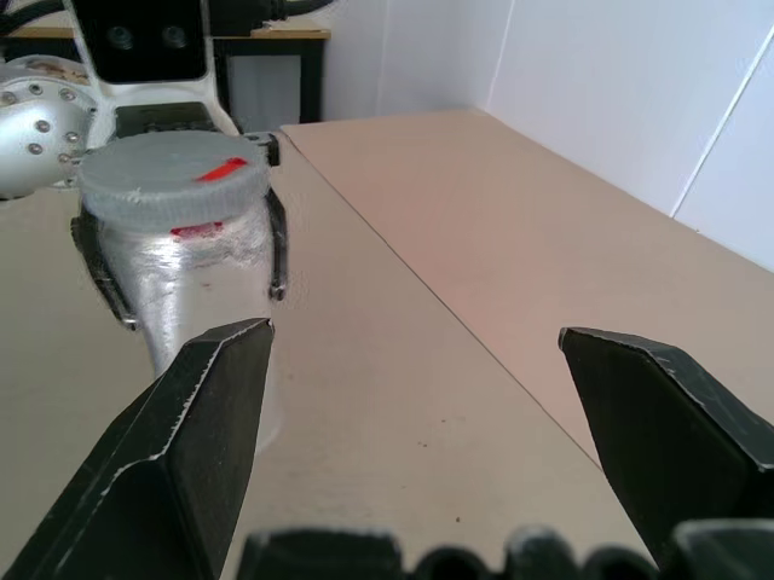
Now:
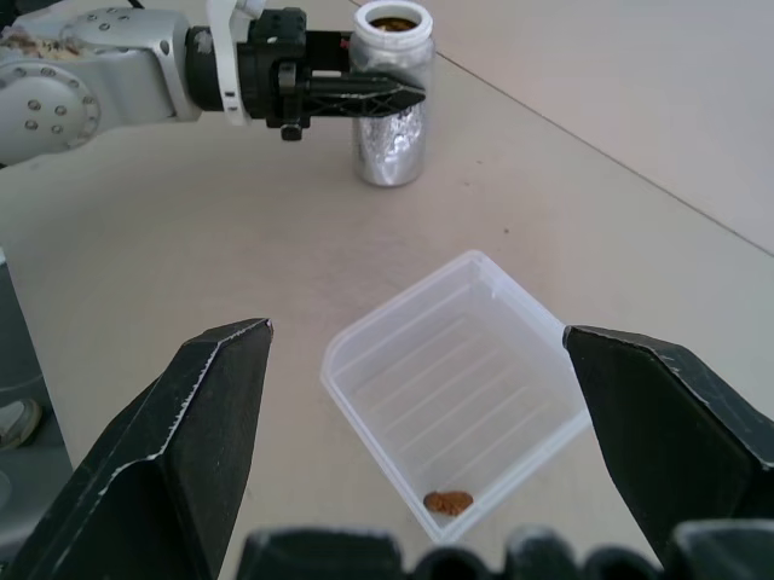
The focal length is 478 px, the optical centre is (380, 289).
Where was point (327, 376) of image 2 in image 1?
out of view
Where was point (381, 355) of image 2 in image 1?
out of view
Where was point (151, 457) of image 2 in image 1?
on the gripper
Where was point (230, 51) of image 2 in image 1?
moved
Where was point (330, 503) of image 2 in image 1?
out of view
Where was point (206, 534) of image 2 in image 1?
on the gripper
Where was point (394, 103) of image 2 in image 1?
moved
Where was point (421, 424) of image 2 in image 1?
out of view
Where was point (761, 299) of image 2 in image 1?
out of view
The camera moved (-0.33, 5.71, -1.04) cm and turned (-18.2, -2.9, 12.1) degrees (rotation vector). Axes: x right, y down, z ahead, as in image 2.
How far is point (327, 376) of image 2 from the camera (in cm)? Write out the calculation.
In image 1: out of view, so can't triangulate
Estimated depth: about 26.8 cm
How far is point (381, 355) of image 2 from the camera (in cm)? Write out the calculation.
In image 1: out of view, so can't triangulate
Estimated depth: about 27.8 cm
